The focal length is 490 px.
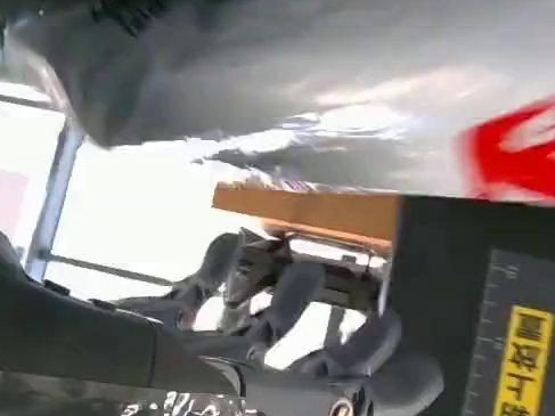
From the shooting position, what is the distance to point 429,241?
266 millimetres

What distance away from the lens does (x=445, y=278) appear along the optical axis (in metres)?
0.261

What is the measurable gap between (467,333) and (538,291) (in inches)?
1.71

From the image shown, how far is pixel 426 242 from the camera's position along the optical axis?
0.874 feet

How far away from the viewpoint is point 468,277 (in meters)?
0.259

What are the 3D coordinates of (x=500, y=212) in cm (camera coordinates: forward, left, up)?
(26.0, -12.1, -0.2)

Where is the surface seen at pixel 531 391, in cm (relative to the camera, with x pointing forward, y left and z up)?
(24.5, -13.3, -9.6)

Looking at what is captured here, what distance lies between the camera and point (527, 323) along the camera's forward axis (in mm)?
249

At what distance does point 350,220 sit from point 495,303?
0.169m

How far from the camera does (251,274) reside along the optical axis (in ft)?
1.562

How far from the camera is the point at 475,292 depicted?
10.11 inches

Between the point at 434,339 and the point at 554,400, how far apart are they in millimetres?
68

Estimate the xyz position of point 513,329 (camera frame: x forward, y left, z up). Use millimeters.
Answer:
(250, -125, -65)

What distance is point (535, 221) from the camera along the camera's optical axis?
0.838ft

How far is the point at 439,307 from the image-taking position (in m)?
0.259
